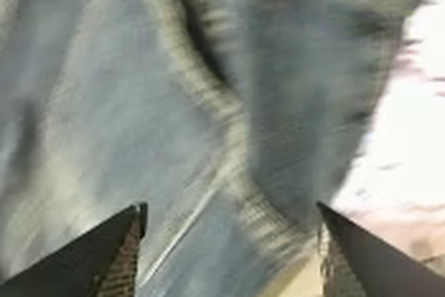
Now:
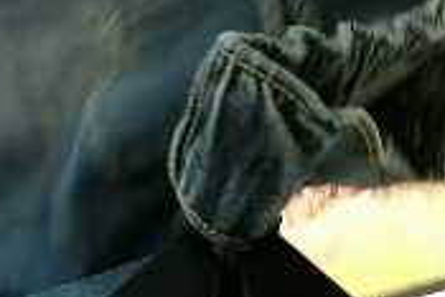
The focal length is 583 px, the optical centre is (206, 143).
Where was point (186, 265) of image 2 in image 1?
on the gripper
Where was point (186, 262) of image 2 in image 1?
on the gripper
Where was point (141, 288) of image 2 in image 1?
on the gripper
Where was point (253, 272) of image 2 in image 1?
on the gripper
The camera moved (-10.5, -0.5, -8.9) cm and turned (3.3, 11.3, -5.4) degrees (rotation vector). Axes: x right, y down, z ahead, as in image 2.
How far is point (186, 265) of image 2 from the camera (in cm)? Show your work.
Same point in image 1: it moves with the camera, so can't triangulate
Depth by eye ≈ 12.2 cm
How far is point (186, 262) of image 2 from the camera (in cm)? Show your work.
Same point in image 1: it moves with the camera, so can't triangulate
Depth by eye ≈ 12.4 cm
